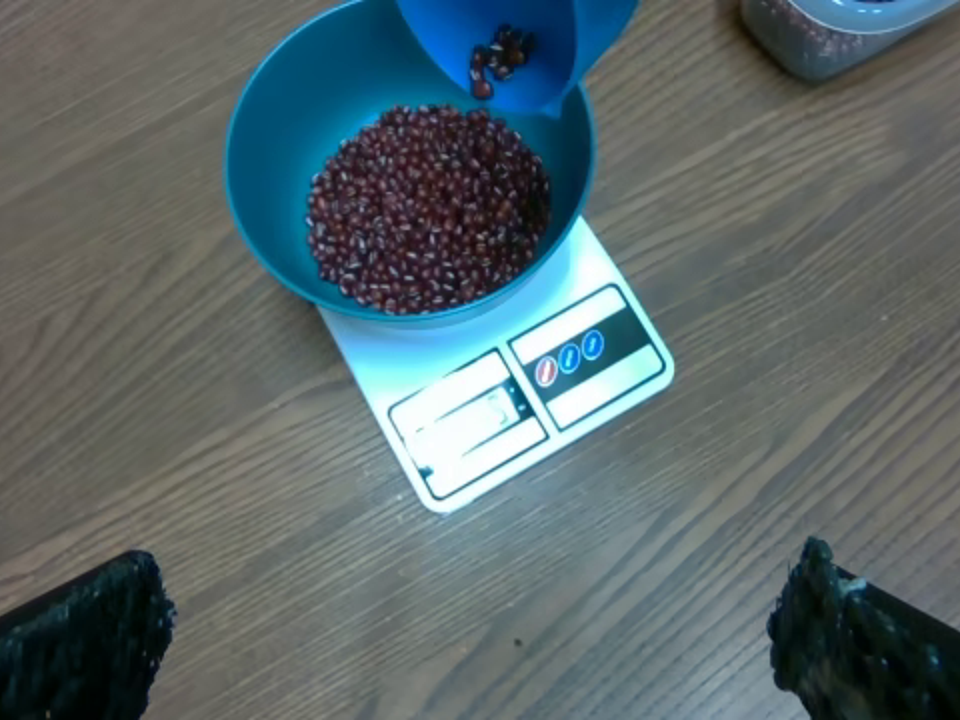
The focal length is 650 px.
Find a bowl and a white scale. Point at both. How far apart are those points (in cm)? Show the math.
Bowl: at (351, 69), depth: about 33.4 cm
White scale: at (489, 389), depth: about 34.3 cm
Difference in the image plane: about 18.0 cm
Depth difference = 34.3 - 33.4 = 0.9 cm
Straight-line distance = sqrt(difference in the image plane^2 + depth difference^2) = sqrt(18.0^2 + 0.9^2) = 18.0 cm
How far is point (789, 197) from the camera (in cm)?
38.2
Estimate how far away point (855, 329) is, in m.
0.360
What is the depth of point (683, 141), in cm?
39.6
